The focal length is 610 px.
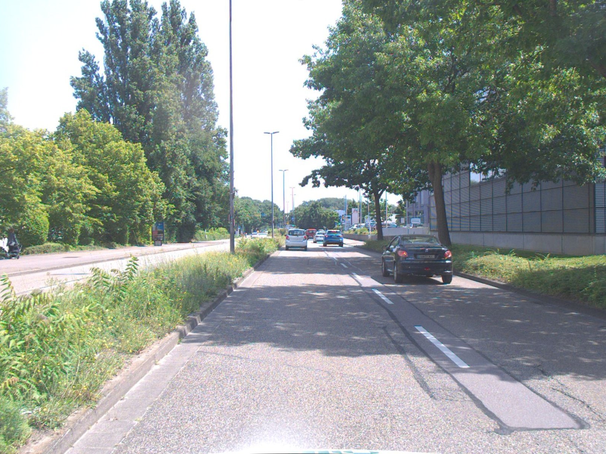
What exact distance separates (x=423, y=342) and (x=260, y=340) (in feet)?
7.85

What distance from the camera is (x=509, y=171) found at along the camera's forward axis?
28824mm

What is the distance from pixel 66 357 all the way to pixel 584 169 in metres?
25.0

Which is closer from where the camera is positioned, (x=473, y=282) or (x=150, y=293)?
(x=150, y=293)

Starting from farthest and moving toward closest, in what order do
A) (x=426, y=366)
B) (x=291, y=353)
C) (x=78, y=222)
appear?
(x=78, y=222), (x=291, y=353), (x=426, y=366)

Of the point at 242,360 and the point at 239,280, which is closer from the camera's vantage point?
the point at 242,360

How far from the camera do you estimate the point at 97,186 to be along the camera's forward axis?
47.6 metres

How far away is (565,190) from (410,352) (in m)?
25.7

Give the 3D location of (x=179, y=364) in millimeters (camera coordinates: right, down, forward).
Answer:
(-1411, 1503, 7002)

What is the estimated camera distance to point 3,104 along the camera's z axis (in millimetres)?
31869

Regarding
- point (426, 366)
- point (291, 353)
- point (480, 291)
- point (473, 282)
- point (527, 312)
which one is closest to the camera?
point (426, 366)

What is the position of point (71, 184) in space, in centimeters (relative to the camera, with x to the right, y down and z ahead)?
(-1569, -278, 4133)

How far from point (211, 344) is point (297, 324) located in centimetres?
220

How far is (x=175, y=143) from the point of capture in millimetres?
70995

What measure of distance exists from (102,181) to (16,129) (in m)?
14.7

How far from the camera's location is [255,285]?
17.4 meters

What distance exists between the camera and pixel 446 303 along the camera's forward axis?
1386cm

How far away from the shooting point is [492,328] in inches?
400

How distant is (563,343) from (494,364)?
2.60m

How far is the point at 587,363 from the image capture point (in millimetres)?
7582

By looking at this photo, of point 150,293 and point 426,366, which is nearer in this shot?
point 426,366

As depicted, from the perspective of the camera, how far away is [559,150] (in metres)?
27.6

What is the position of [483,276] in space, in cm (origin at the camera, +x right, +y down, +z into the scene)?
(561, 147, 1908)
